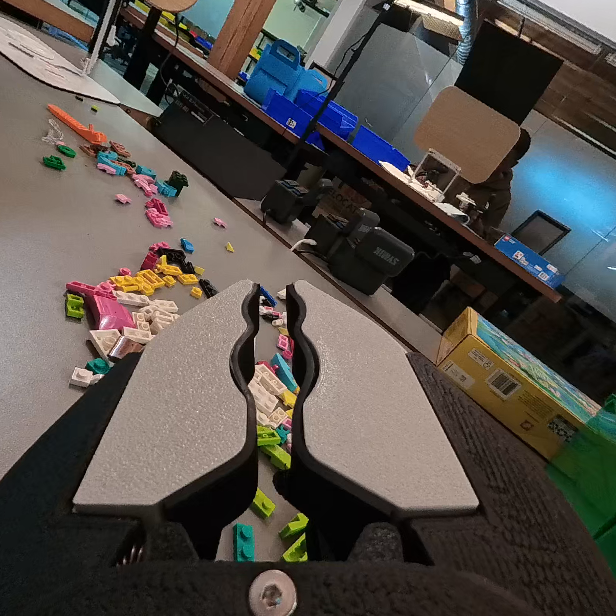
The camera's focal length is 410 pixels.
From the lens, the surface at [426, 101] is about 3.68 m away.
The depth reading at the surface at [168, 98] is 2.63 m.
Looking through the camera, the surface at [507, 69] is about 1.44 m away.
